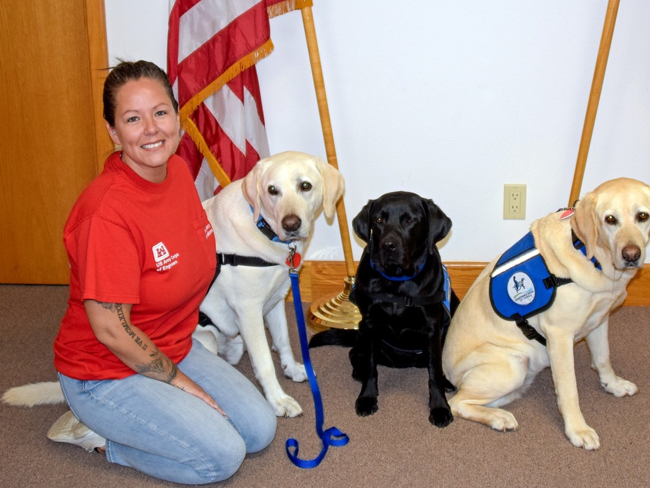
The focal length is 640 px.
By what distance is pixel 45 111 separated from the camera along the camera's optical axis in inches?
164

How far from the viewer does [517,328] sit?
2.62 metres

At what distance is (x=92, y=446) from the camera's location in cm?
250

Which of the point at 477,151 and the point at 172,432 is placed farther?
the point at 477,151

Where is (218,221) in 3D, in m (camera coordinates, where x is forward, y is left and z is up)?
(2.77, 0.46, 0.10)

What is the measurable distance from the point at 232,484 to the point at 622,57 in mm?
2927

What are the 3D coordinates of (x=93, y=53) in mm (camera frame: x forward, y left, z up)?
(3863, 1367, 1125)

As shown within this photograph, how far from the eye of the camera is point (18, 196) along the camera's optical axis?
171 inches

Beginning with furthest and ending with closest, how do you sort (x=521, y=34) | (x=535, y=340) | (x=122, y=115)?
(x=521, y=34), (x=535, y=340), (x=122, y=115)

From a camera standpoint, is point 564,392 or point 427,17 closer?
point 564,392

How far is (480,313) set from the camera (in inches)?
108

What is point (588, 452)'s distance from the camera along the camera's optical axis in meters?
2.38

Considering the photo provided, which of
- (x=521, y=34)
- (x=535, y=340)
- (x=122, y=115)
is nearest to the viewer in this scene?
(x=122, y=115)

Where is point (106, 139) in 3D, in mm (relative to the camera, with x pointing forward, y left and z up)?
(4004, 1338, 638)

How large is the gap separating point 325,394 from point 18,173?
8.81 feet

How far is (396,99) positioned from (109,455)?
239 centimetres

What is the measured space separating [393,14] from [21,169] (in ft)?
8.51

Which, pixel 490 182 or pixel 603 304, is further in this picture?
pixel 490 182

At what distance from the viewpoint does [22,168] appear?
4.29 meters

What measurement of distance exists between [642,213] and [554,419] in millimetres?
916

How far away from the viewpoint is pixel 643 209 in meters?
2.27

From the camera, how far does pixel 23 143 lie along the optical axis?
167 inches

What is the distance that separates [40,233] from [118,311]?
2622 mm
